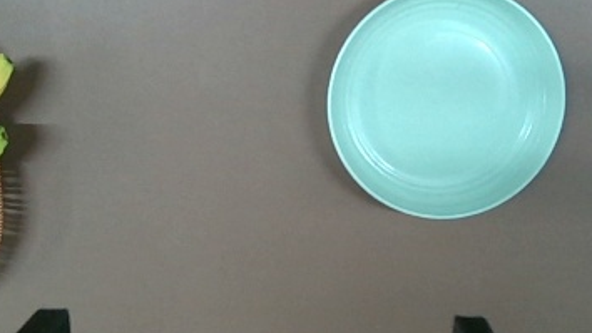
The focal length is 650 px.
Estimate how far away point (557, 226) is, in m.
0.583
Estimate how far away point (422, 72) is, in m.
0.557
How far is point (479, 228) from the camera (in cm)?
58.3
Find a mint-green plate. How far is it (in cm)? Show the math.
Pixel: (449, 82)
Opposite edges: (328, 101), (564, 101)
Size in pixels = 564 - 328 = 236 px
Real size ≈ 19.8 cm
Distance from the camera = focal length · real size / size in pixels = 650 · 19.8 / 236 = 54.5 cm
